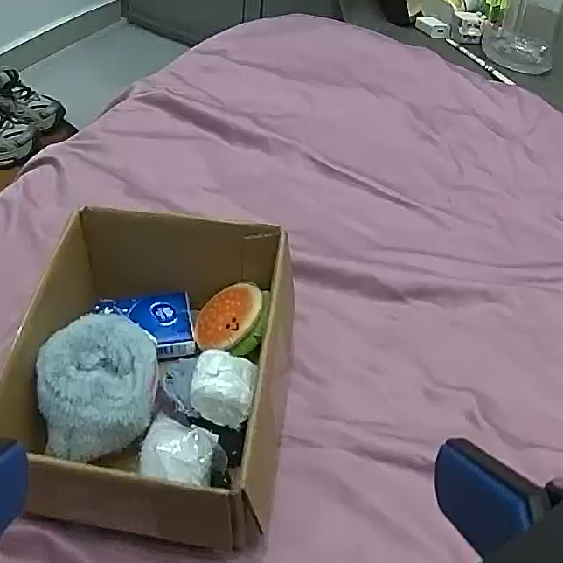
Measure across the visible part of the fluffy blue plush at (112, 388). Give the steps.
Real span: about 7.3 cm
Endpoints: (37, 388), (155, 388)
Span in pixels = 155 - 37 = 118 px
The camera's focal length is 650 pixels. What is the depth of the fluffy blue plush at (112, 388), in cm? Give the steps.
Depth = focal length * real span / span in pixels = 650 * 7.3 / 118 = 40.2 cm
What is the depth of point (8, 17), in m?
1.50
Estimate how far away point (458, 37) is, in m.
0.91
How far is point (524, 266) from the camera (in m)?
0.55
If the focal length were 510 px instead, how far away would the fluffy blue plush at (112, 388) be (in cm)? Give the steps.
Depth = focal length * real span / span in pixels = 510 * 7.3 / 118 = 31.6 cm
